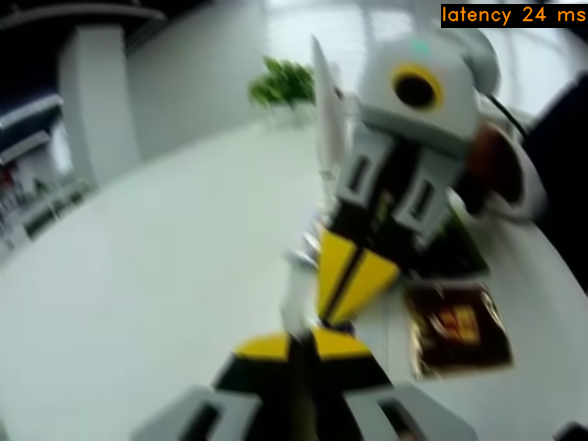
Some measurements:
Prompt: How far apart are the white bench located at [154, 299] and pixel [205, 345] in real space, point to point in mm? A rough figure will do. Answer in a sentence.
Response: Measured point to point, the white bench located at [154, 299] and pixel [205, 345] are 72 millimeters apart.

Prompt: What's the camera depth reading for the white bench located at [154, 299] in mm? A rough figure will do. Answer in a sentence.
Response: The distance from the camera to the white bench located at [154, 299] is 157 millimeters.

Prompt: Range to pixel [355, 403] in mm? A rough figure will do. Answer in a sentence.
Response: Pixel [355, 403] sits 48 millimeters from the camera.

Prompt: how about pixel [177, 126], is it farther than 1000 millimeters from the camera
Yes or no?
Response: yes

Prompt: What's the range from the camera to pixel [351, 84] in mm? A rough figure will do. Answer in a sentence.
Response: The image puts pixel [351, 84] at a depth of 2052 millimeters.

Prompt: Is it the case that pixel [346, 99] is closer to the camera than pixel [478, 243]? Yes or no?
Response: no

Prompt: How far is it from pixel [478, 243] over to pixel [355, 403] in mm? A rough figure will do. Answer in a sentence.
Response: The distance separating pixel [478, 243] and pixel [355, 403] is roughly 182 millimeters.

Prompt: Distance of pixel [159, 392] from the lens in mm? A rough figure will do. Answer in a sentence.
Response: Pixel [159, 392] sits 87 millimeters from the camera.

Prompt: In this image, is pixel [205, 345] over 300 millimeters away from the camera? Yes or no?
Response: no

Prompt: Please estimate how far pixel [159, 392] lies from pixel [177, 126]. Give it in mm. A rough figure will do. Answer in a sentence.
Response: The distance from pixel [159, 392] to pixel [177, 126] is 3220 millimeters.

